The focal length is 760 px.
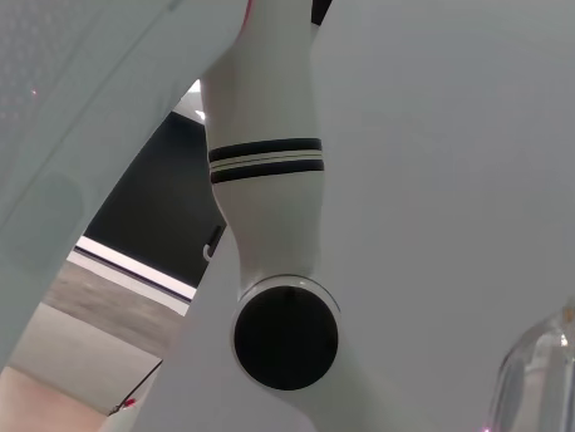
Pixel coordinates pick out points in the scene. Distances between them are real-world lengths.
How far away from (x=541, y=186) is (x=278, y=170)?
16.48 inches

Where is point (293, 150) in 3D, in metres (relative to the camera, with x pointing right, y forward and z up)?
(0.003, 0.414, 0.036)

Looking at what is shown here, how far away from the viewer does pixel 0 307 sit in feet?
0.91

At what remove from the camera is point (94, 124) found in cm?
27.6

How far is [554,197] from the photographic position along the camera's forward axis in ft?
2.42

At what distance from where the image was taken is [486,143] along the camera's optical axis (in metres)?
0.76

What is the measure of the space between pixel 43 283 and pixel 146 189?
463.4cm

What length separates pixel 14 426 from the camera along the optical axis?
321.6 centimetres

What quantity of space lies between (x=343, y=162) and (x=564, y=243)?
0.768 feet

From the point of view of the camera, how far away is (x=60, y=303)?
501.1 centimetres

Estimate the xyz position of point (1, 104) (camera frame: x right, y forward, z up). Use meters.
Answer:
(-0.083, 0.228, 0.032)

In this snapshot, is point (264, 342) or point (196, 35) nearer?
point (196, 35)

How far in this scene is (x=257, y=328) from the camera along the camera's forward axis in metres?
0.41

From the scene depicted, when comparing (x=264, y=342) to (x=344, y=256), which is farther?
(x=344, y=256)

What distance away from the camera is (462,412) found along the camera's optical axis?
2.394 feet

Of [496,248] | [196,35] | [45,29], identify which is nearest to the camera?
[45,29]

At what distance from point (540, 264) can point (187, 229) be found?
13.499ft

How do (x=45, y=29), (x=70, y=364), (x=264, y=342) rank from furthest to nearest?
(x=70, y=364)
(x=264, y=342)
(x=45, y=29)

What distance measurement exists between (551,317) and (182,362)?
375 mm

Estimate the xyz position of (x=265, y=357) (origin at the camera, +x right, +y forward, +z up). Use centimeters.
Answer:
(-1.2, 41.0, -7.6)

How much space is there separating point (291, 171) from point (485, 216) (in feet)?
1.28

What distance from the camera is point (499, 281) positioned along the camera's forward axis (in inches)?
29.08

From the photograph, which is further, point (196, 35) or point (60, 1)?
point (196, 35)
